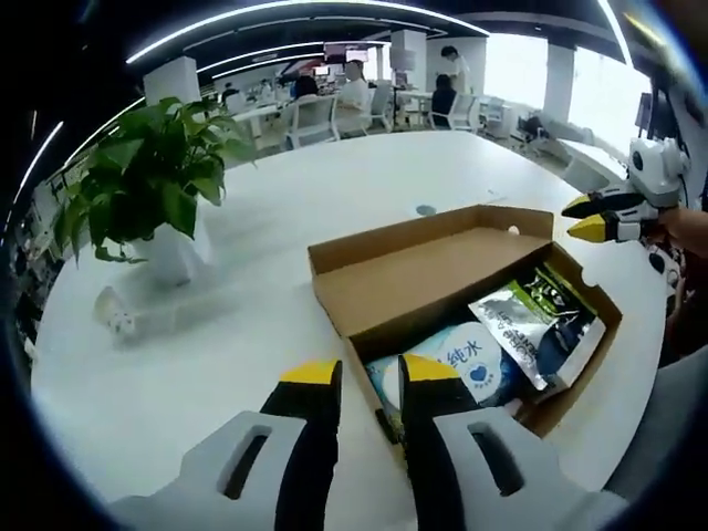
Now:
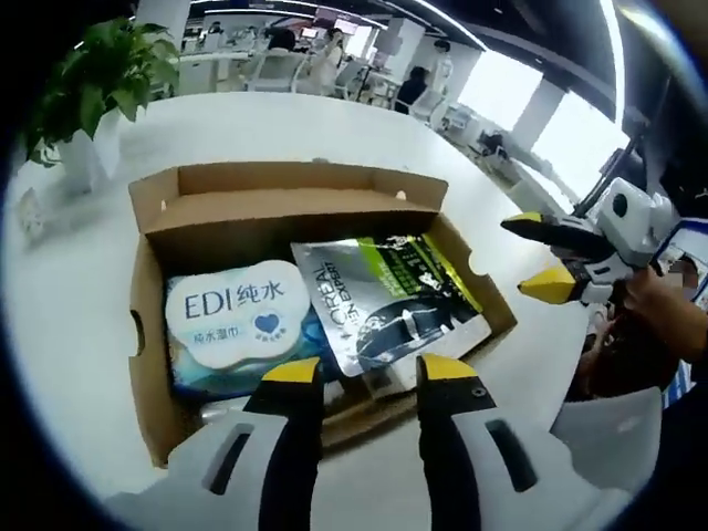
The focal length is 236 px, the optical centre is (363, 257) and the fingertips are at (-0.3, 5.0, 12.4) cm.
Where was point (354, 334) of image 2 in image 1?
[534, 360]
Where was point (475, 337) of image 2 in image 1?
[597, 336]
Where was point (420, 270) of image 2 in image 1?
[553, 295]
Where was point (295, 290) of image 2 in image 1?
[488, 342]
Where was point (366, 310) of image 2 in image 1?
[536, 340]
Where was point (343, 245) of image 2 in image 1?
[501, 293]
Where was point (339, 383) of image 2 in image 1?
[518, 399]
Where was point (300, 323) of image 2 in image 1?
[499, 366]
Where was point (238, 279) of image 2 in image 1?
[443, 347]
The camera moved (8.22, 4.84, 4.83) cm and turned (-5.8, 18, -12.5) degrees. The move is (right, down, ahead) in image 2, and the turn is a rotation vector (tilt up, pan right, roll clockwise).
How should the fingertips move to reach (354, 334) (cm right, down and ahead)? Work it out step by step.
Same point in image 1: (534, 360)
Lens distortion: too large to triangulate
Depth by eye ≈ 15.2 cm
Right of the camera ≈ -0.6 cm
Down from the camera ≈ 5.2 cm
Offset = (right, down, depth) - fingertips = (-0.6, 5.2, 15.2) - (-0.3, 5.0, 12.4) = (-0.3, 0.2, 2.8) cm
Between the fingers? no
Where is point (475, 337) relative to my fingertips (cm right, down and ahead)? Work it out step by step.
Same point in image 1: (597, 336)
Lens distortion: too large to triangulate
Depth by eye ≈ 18.9 cm
Right of the camera ≈ 10.2 cm
Down from the camera ≈ 7.4 cm
Offset = (right, down, depth) - fingertips = (10.2, 7.4, 18.9) - (-0.3, 5.0, 12.4) = (10.5, 2.4, 6.5) cm
Between the fingers? no
